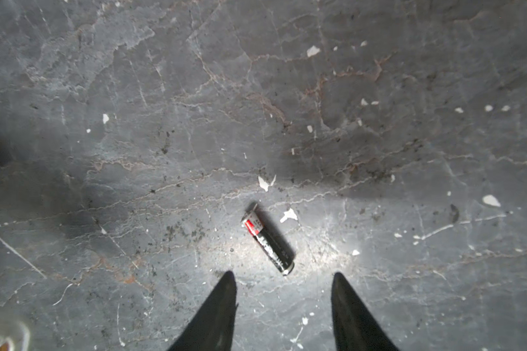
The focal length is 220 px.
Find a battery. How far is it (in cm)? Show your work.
Pixel: (272, 248)
Edges: (247, 211), (288, 273)
Apparent span = sqrt((288 - 247)^2 + (273 - 211)^2) = 74 px
Actual span: about 4.6 cm
Depth = focal length * actual span / apparent span = 220 * 4.6 / 74 = 13.7 cm
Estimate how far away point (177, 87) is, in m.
0.131
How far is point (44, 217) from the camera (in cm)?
16.6
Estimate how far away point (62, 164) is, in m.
0.154
